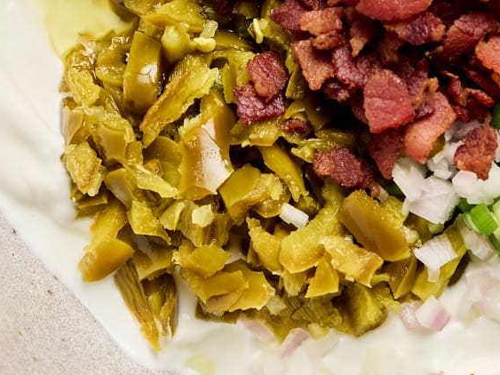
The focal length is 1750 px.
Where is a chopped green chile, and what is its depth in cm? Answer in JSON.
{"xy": [225, 178], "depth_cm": 37.5}
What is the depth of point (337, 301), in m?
0.378
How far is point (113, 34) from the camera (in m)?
0.385
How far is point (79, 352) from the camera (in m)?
0.371
